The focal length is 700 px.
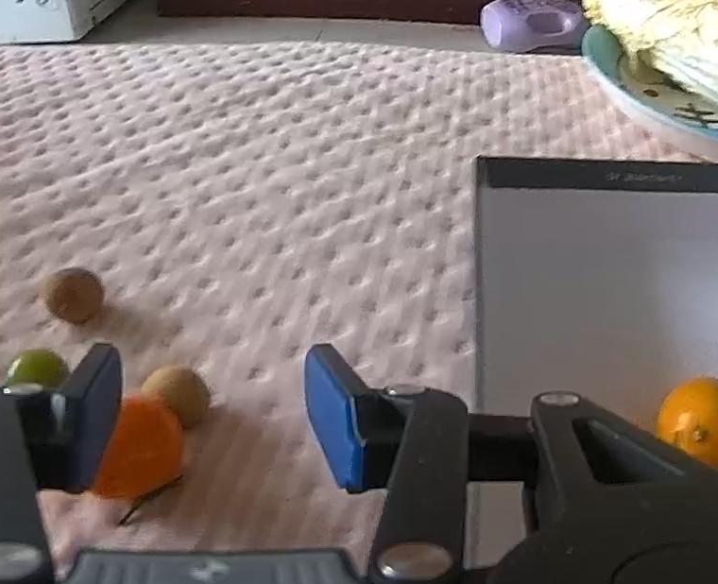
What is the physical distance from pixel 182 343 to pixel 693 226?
0.238m

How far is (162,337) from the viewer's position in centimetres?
28.2

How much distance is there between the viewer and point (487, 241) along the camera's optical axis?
302mm

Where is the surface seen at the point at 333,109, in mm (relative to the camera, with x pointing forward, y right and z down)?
(422, -14, -112)

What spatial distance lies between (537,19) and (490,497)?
1.511m

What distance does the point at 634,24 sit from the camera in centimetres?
40.6

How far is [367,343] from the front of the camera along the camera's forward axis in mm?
280

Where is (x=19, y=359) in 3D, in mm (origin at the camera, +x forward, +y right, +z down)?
(238, -124, 28)

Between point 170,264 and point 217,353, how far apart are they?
64 millimetres

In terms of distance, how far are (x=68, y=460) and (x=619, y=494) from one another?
69mm

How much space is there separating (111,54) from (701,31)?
0.431 m

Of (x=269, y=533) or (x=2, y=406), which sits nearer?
(x=2, y=406)

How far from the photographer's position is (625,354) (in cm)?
26.5

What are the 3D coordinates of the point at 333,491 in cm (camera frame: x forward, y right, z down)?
(22.9, -0.6, 6.7)

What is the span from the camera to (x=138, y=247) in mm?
326

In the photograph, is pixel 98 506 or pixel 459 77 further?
pixel 459 77

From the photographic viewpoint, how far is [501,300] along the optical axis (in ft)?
0.941

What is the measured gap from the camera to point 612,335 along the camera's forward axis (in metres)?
0.273

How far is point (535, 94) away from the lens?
42.5 cm

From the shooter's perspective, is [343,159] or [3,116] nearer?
[343,159]

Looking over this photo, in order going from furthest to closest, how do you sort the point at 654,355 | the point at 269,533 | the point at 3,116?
the point at 3,116 → the point at 654,355 → the point at 269,533

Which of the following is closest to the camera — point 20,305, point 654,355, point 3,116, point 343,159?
point 654,355

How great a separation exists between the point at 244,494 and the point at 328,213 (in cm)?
16.0
